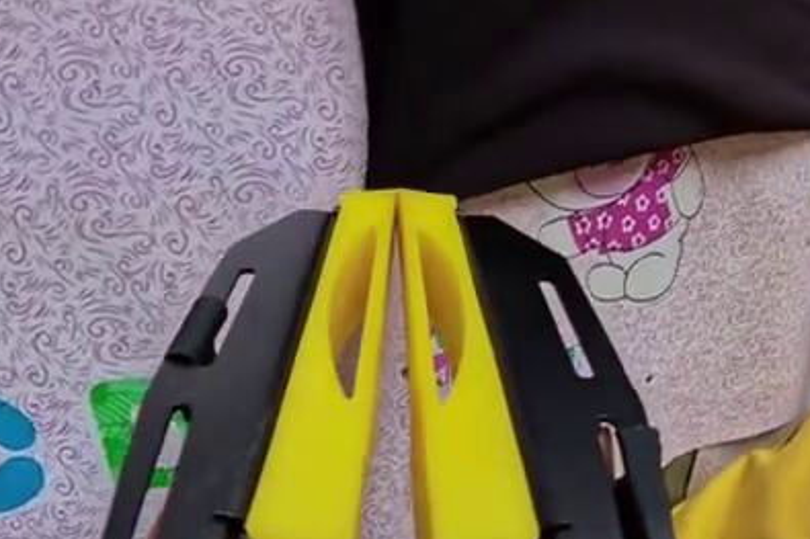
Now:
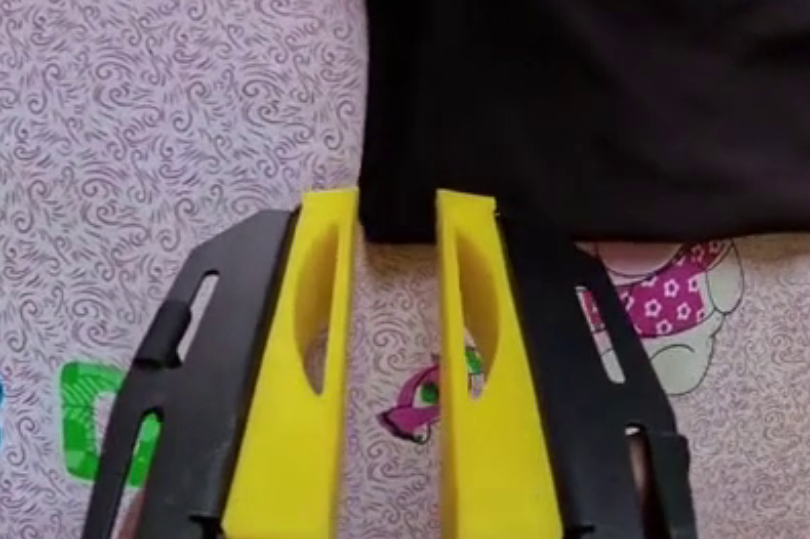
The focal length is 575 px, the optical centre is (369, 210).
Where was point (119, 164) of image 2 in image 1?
[106, 172]
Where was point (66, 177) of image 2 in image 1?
[51, 195]
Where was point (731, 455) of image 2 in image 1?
[701, 343]
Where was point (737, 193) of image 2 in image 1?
[697, 106]
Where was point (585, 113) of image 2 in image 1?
[561, 48]
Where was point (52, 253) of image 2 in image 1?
[54, 278]
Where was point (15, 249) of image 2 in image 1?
[13, 281]
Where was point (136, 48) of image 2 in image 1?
[99, 39]
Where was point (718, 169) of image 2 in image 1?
[681, 85]
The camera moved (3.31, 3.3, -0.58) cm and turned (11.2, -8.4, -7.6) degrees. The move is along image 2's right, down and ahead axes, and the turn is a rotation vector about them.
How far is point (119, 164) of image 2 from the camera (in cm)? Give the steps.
In image 1: (106, 172)
Lens distortion: too large to triangulate
Estimated depth ~ 21.5 cm
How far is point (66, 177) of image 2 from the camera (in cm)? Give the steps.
In image 1: (51, 195)
Lens distortion: too large to triangulate
Estimated depth ~ 21.0 cm
